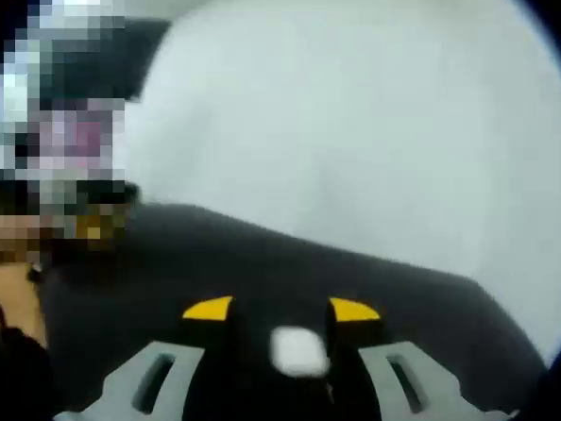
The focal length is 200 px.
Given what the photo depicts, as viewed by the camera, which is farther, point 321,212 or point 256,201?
point 256,201

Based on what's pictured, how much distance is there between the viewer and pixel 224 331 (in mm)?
69

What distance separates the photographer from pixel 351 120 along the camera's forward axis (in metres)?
0.565

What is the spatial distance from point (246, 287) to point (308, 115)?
22.77 inches

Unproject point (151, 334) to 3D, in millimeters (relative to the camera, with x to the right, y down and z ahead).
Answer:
(-125, 120, 136)

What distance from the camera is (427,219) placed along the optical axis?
1.591 feet

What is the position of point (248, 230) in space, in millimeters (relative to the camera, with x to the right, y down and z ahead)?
(-99, 63, 618)

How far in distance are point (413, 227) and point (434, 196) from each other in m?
0.117

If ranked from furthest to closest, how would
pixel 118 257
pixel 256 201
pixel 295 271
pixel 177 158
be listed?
pixel 177 158
pixel 256 201
pixel 295 271
pixel 118 257

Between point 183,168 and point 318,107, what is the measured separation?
0.704 metres

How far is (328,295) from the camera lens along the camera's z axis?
0.292 meters

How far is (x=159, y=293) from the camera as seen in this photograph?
0.206 metres

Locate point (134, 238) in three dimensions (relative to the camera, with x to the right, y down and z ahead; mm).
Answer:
(-309, 60, 340)

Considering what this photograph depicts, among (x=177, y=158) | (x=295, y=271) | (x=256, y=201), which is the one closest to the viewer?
(x=295, y=271)

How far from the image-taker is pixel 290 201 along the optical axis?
68.3 cm

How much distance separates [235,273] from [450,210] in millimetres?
612

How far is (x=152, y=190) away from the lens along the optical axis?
3.495ft

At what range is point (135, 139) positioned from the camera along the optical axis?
3.766 ft

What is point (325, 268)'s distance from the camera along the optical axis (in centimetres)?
40.9

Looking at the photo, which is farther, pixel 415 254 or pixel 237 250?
pixel 415 254

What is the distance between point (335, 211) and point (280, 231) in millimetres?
207

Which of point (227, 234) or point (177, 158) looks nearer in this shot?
point (227, 234)

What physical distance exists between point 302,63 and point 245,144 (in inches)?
15.76
